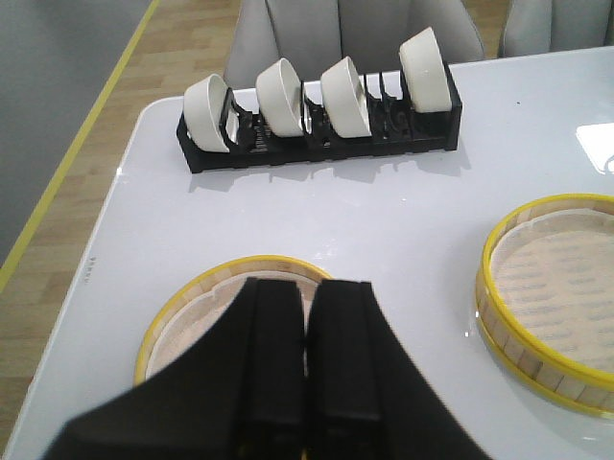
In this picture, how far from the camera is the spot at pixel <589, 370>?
Approximately 38.3cm.
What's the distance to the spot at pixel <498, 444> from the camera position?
Approximately 41.8cm.
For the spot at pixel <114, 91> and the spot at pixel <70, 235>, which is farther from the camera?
The spot at pixel <114, 91>.
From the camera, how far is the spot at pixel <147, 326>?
Approximately 54.8cm.
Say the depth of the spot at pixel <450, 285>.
Approximately 53.4cm.
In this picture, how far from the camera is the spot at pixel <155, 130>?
Approximately 81.5cm.
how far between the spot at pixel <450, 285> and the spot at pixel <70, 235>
Approximately 166.1cm.
